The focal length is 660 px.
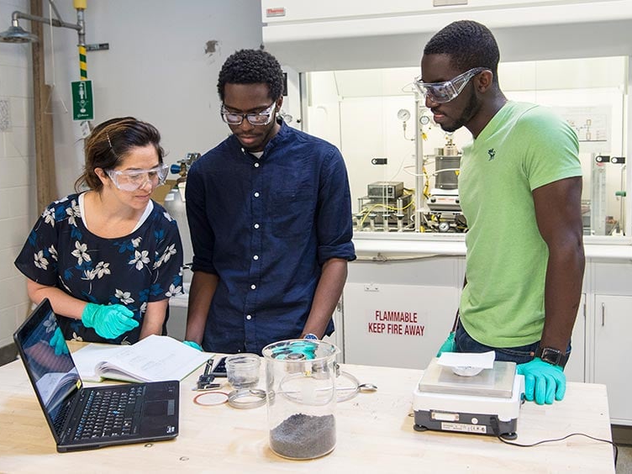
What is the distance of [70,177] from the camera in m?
4.27

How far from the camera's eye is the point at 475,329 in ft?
5.73

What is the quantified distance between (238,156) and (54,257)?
638 mm

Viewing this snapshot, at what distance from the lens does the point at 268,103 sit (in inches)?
72.2

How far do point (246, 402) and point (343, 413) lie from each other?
23 cm

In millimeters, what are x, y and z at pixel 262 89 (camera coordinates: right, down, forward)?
(-146, -403, 1810)

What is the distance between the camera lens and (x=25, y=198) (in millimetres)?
4192

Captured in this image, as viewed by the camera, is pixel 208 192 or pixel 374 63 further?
pixel 374 63

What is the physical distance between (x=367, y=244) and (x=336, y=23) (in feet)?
3.45

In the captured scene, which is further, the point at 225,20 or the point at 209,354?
the point at 225,20

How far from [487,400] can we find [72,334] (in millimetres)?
1330

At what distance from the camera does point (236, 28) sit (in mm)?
3799

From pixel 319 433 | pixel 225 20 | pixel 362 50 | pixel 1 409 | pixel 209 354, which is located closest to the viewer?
pixel 319 433

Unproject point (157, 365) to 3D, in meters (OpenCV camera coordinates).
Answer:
(-0.42, 0.34, 1.74)

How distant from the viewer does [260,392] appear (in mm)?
1578

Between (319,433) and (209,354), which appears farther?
(209,354)

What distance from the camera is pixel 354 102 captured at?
11.8ft

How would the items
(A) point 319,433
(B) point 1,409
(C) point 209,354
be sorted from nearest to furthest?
1. (A) point 319,433
2. (B) point 1,409
3. (C) point 209,354

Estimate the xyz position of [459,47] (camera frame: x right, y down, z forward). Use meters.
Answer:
(0.36, -0.48, 1.69)

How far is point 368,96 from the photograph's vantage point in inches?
141

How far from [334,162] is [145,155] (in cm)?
56

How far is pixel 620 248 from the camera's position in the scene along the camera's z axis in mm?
3041

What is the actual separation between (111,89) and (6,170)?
2.66ft
